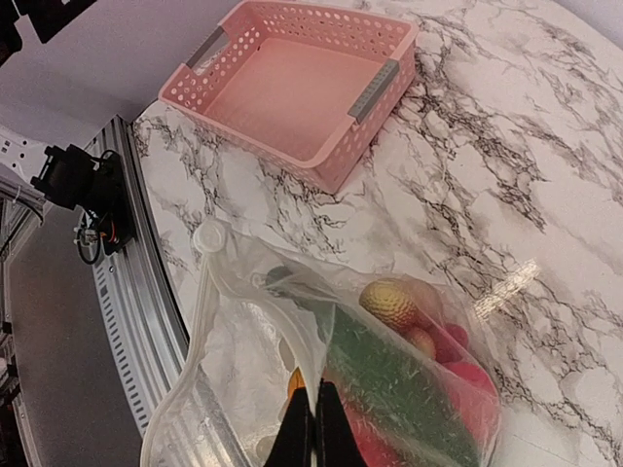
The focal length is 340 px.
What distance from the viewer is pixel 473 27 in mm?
367

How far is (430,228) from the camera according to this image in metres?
0.315

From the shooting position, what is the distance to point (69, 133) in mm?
574

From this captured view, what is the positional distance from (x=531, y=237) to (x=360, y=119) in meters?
0.201

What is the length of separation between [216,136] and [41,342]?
0.527 metres

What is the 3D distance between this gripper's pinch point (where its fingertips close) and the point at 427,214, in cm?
26.6

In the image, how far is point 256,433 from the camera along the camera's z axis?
308 millimetres

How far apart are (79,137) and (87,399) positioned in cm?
52.5

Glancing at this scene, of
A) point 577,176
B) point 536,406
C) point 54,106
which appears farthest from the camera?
point 54,106

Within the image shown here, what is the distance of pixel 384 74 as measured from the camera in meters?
0.289

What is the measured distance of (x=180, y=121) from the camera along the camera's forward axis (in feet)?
1.665

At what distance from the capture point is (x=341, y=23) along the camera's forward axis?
1.208ft

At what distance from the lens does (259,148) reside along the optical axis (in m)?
0.324

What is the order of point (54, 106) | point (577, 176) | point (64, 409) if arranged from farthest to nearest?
point (54, 106)
point (64, 409)
point (577, 176)

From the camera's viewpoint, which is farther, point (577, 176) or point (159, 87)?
point (159, 87)

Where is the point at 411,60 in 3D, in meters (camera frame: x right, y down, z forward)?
(0.124, -0.196, 0.339)

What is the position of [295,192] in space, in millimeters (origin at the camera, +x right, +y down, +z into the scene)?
(-9, -45, 383)

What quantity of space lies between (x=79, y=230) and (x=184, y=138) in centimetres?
26.9

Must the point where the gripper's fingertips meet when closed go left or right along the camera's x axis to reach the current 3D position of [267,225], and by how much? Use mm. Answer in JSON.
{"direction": "left", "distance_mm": 43}

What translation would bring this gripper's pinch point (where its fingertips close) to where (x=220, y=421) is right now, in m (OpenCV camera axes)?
(-0.095, 0.164, 0.236)

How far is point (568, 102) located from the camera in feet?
0.953

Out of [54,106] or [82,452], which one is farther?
[54,106]

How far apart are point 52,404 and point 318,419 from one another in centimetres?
64.9

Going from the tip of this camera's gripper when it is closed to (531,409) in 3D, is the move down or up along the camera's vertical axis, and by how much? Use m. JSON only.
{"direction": "down", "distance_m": 0.110}

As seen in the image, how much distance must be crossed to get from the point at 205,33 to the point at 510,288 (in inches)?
25.61

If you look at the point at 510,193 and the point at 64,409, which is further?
the point at 64,409

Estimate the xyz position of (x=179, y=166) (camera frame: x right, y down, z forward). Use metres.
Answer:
(-0.185, -0.096, 0.471)
